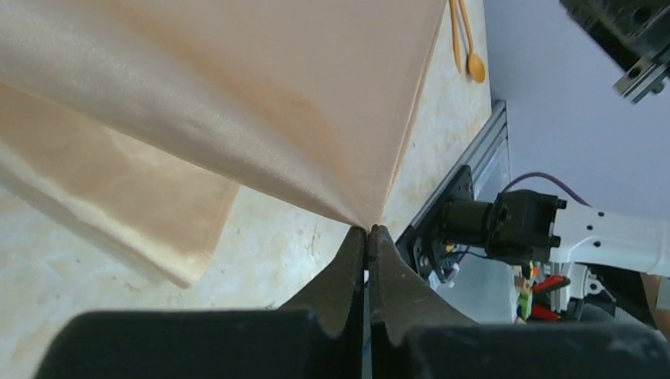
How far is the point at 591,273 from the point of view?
1349mm

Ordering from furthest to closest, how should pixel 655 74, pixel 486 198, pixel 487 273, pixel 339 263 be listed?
1. pixel 487 273
2. pixel 486 198
3. pixel 655 74
4. pixel 339 263

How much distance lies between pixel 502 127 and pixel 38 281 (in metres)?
0.74

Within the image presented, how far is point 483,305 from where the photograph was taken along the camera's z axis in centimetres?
79.4

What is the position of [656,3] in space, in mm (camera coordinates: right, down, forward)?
(122, -71, 153)

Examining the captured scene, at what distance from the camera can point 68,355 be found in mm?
34

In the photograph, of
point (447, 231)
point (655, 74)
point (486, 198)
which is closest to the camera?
point (655, 74)

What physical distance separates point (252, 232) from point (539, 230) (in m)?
0.33

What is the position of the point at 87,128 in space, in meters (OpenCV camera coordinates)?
(-0.121, -0.030, 0.222)

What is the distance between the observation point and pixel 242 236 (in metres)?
0.32

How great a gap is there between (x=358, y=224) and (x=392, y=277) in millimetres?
52

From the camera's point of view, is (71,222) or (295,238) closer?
(71,222)

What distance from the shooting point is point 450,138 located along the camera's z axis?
59.5 cm

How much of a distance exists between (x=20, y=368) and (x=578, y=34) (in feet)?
2.45

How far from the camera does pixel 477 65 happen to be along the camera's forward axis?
62.0 cm

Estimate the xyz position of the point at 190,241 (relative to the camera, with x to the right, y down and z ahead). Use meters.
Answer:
(-0.090, 0.033, 0.280)

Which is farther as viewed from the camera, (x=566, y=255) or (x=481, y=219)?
(x=481, y=219)

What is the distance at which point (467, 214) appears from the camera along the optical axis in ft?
1.81

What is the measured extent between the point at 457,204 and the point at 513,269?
48.5cm

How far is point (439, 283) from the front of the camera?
0.61m

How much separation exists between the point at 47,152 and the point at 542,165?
0.80 meters

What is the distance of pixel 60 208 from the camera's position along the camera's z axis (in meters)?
0.22

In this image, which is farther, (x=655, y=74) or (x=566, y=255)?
(x=566, y=255)
